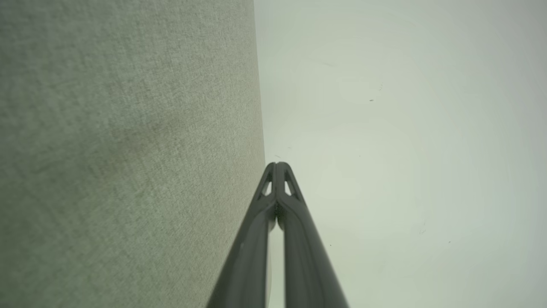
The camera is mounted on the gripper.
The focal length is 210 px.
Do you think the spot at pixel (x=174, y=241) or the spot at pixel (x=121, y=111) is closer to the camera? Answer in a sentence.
Of the spot at pixel (x=174, y=241) and the spot at pixel (x=121, y=111), the one in front from the camera's view is the spot at pixel (x=121, y=111).
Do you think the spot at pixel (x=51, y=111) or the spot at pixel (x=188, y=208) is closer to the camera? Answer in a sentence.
Of the spot at pixel (x=51, y=111) and the spot at pixel (x=188, y=208), the one in front from the camera's view is the spot at pixel (x=51, y=111).
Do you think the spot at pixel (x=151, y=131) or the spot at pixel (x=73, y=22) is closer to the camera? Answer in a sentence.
Of the spot at pixel (x=151, y=131) and the spot at pixel (x=73, y=22), the one in front from the camera's view is the spot at pixel (x=73, y=22).
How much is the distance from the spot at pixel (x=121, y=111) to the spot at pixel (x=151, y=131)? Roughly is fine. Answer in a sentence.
The distance separating the spot at pixel (x=121, y=111) and the spot at pixel (x=151, y=131) is roughly 2cm.
